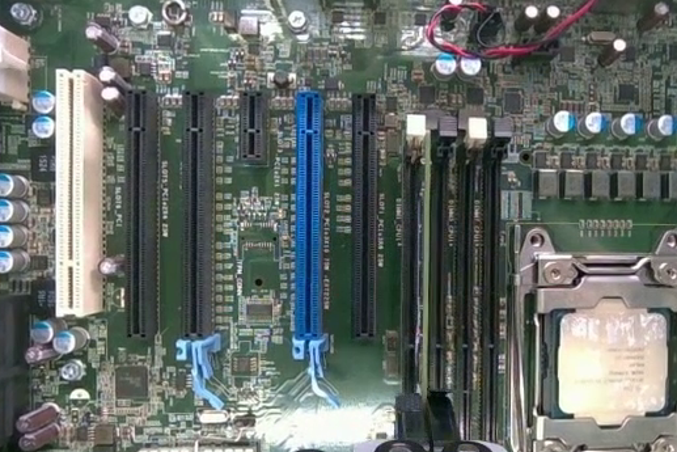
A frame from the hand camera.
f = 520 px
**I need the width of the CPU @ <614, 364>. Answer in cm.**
It measures about 4.4 cm.

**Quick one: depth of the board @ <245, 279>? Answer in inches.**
The depth is 7.7 in.

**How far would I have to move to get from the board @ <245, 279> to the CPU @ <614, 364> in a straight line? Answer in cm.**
Around 14.6 cm.

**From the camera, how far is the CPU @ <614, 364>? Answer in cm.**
Roughly 19.9 cm.

